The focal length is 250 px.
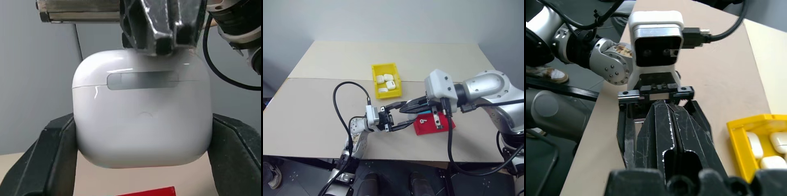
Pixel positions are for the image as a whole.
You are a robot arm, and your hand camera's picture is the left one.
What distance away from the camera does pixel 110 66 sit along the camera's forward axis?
8.7cm

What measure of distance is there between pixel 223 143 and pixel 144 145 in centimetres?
2.6

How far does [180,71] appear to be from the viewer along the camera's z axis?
8.6 centimetres

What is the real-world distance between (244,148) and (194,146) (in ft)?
0.062

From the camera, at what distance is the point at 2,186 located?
60 mm

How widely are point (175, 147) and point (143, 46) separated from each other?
1.40 inches

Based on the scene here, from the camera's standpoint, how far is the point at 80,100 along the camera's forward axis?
88 mm

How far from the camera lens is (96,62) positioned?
0.088m

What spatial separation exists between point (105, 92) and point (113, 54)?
0.046 ft

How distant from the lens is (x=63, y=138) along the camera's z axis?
7.7cm

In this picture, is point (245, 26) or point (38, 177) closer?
point (38, 177)

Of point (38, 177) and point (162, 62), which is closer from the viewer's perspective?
point (38, 177)

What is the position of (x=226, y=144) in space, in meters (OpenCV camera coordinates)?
(0.030, 0.015, 0.080)

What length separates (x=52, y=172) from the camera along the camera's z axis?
2.47 inches

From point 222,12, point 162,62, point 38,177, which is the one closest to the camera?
point 38,177

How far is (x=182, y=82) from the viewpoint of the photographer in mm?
86

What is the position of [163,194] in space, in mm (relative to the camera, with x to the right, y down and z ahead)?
(40, 120, 308)

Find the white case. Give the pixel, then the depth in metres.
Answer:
(141, 112), 0.086 metres
